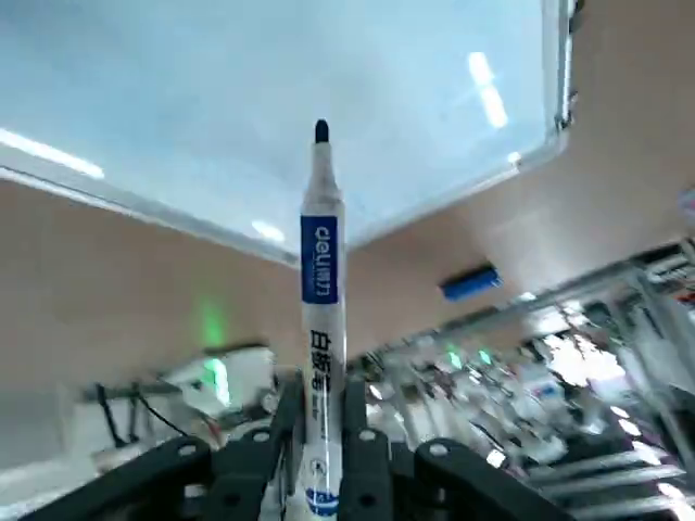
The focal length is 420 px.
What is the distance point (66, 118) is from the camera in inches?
7.89

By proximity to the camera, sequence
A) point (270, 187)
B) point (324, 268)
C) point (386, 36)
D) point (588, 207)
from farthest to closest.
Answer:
point (588, 207)
point (270, 187)
point (386, 36)
point (324, 268)

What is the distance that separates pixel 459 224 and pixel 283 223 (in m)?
0.244

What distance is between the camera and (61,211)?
277 mm

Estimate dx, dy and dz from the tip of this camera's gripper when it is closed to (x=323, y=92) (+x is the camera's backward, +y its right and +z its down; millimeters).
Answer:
(-81, -7, -149)

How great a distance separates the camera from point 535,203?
534 millimetres

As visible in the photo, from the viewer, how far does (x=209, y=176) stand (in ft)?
0.914

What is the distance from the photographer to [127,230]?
0.321m

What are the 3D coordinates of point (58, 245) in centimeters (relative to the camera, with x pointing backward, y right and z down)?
(-31.3, -21.8, -1.5)

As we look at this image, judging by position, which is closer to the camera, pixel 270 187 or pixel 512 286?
pixel 270 187

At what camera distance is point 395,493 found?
0.262ft

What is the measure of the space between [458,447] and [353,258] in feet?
1.401

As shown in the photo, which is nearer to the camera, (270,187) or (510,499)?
(510,499)

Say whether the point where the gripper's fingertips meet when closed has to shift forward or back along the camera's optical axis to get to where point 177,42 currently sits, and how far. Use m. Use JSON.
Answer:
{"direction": "forward", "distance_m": 0.025}

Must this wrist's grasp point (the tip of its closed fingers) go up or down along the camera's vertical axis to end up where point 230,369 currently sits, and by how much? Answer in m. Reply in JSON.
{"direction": "down", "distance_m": 0.149}

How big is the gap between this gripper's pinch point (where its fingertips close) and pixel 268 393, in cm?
72.9

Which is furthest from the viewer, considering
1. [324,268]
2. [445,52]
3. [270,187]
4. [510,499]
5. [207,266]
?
[207,266]

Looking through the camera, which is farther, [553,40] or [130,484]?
[553,40]

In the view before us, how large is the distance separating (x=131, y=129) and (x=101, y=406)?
830 millimetres

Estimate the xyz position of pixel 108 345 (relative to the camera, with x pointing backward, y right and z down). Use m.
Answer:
(-0.566, -0.327, 0.107)

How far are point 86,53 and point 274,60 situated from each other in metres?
0.080

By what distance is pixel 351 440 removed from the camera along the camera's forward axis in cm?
10.8

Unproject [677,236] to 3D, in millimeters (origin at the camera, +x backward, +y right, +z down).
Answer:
(-1036, 813, -76)

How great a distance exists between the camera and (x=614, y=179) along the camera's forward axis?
53.9 cm

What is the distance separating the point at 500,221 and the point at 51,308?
525mm

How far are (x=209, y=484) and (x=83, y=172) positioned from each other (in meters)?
0.218

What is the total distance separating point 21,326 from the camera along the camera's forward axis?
42.3 centimetres
